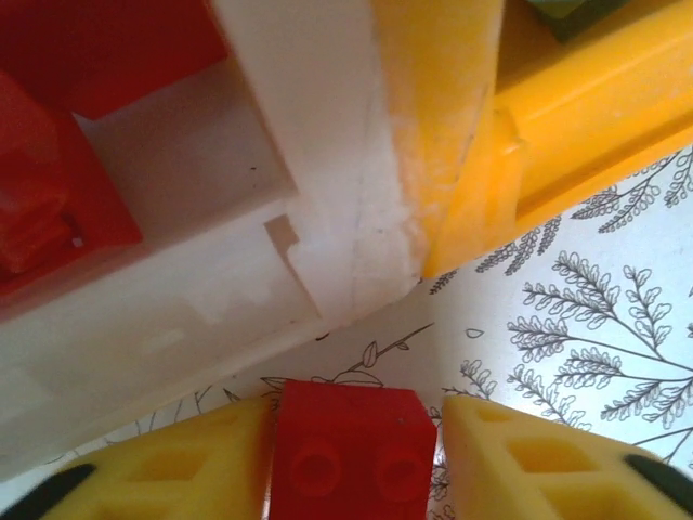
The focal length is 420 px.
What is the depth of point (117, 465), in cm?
6.4
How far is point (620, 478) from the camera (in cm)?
5.8
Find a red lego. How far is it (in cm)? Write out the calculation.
Location: (352, 432)
Opposite edges: (273, 449), (432, 461)
Apparent size = sqrt((432 - 273)^2 + (461 - 449)^2) = 159 px
Actual size: about 3.0 cm
Distance from the camera = focal length * actual size / apparent size = 420 * 3.0 / 159 = 7.9 cm
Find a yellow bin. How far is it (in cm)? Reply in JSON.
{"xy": [564, 108], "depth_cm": 5.1}
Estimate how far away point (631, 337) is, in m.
0.105
